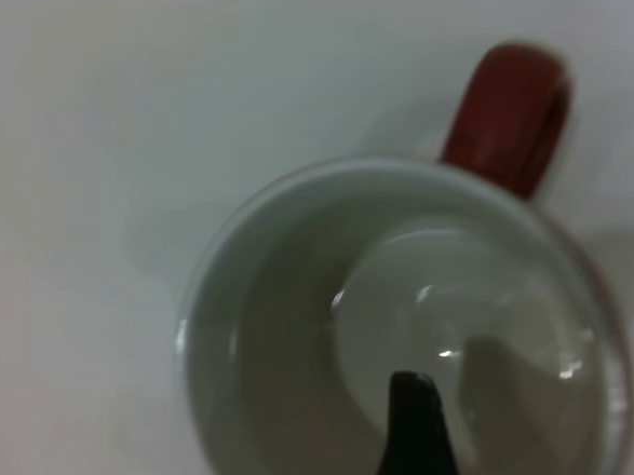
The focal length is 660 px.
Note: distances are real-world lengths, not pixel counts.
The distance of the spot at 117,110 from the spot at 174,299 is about 59 millimeters.
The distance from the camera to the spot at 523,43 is 158 millimeters.
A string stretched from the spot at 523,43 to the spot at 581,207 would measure 41 millimeters.
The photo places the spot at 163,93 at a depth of 189 millimeters.
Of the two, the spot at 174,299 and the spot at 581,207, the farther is the spot at 174,299.
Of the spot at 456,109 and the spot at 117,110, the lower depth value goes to the spot at 456,109.
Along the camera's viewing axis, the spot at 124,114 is 193 millimeters out.
